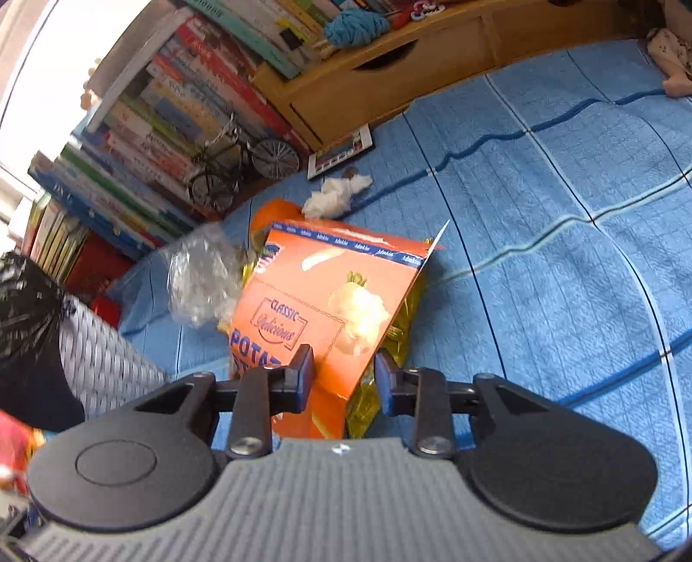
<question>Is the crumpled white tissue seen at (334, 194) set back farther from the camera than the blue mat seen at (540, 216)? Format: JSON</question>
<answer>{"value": true}</answer>
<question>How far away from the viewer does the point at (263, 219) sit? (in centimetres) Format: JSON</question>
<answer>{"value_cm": 32.2}</answer>
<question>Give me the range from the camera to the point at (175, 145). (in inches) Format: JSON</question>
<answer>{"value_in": 14.7}</answer>
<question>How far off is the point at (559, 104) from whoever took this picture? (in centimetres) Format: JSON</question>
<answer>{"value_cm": 22.6}</answer>
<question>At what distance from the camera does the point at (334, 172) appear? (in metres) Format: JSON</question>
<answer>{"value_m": 0.348}</answer>
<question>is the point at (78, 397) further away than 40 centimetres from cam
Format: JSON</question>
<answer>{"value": false}</answer>
